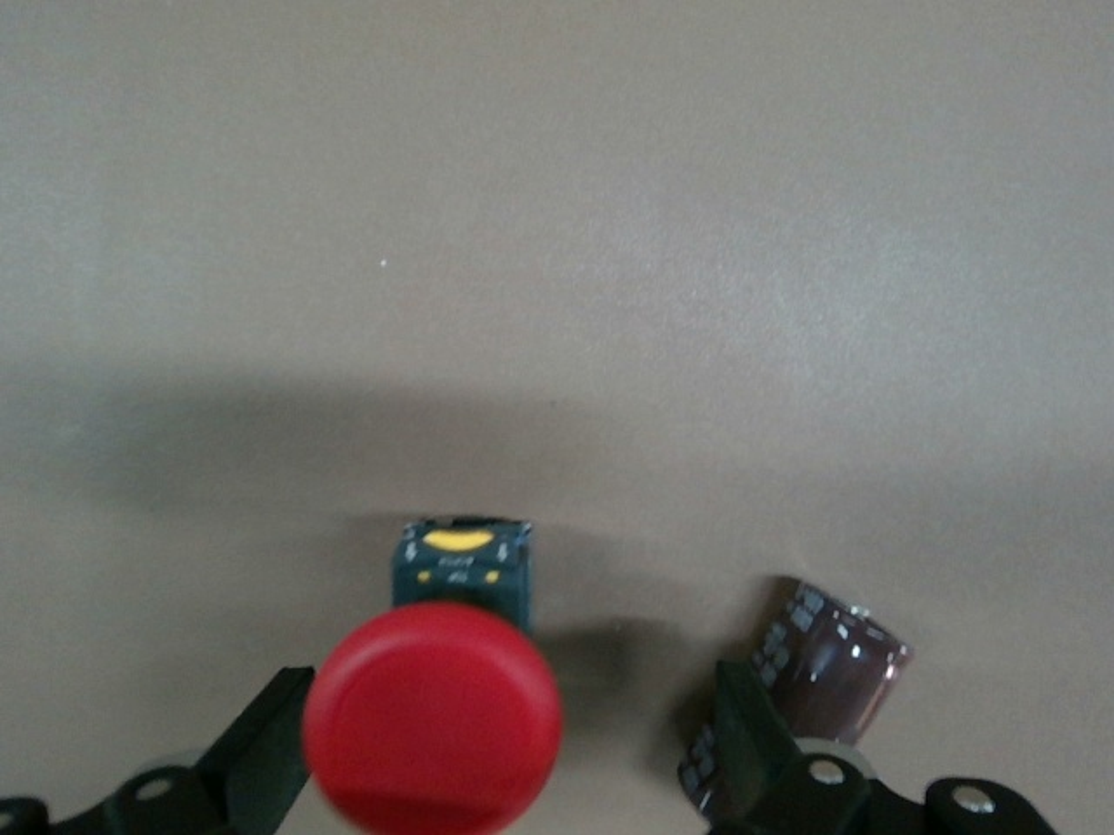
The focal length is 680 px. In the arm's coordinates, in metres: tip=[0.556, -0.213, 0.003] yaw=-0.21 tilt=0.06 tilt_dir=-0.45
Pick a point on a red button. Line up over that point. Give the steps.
Red button: pixel (432, 719)
Spot straight below the gripper: (520, 658)
Error right in the picture ≈ -0.012 m
Error up in the picture ≈ 0.026 m (as if seen from straight overhead; perspective puts the point's pixel below the landing spot)
Picture right, in the arm's axes = (cos(yaw), sin(yaw)) = (cos(-0.21), sin(-0.21)) = (0.978, -0.208)
Picture up, in the arm's axes = (-sin(yaw), cos(yaw)) = (0.208, 0.978)
Move = error right × picture right + error up × picture up = -0.012 × (0.978, -0.208) + 0.026 × (0.208, 0.978) = (-0.006, 0.028) m
New position = tip + move = (0.556, -0.213) + (-0.006, 0.028) = (0.550, -0.185) m
Length of the move = √((-0.006)² + 0.028²) = 0.029 m
Lined up before moving (within 0.02 m)? 0.029 ≥ 0.02, so no
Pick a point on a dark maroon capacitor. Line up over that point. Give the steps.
Dark maroon capacitor: pixel (836, 653)
Spot straight below the gripper: (520, 658)
Error right in the picture ≈ 0.074 m
Error up in the picture ≈ 0.008 m
Picture right, in the arm's axes = (cos(yaw), sin(yaw)) = (cos(-0.21), sin(-0.21)) = (0.978, -0.208)
Picture up, in the arm's axes = (-sin(yaw), cos(yaw)) = (0.208, 0.978)
Move = error right × picture right + error up × picture up = 0.074 × (0.978, -0.208) + 0.008 × (0.208, 0.978) = (0.074, -0.008) m
New position = tip + move = (0.556, -0.213) + (0.074, -0.008) = (0.630, -0.221) m
Length of the move = √(0.074² + (-0.008)²) = 0.074 m
Lined up before moving (within 0.02 m)? 0.074 ≥ 0.02, so no
